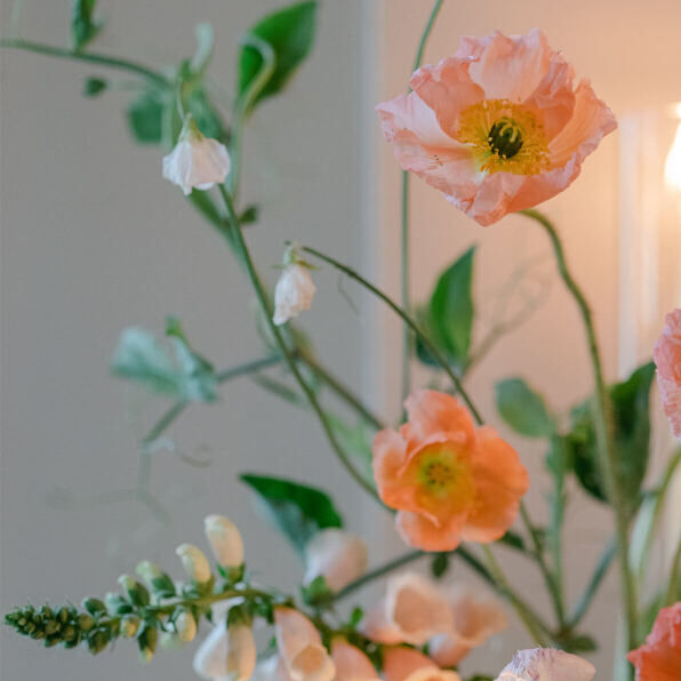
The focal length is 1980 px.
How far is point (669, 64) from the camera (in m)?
1.140
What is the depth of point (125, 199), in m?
1.196
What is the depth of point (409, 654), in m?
0.894
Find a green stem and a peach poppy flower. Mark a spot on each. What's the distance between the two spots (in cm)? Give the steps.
Green stem: pixel (605, 439), depth ≈ 89.4 cm
Peach poppy flower: pixel (497, 125), depth ≈ 73.9 cm
Gap in the image plane ≈ 12.3 cm
Depth gap = 89.4 − 73.9 = 15.5 cm
Straight-line distance = √(gap in the image plane² + depth gap²) = √(12.3² + 15.5²) = 19.8 cm
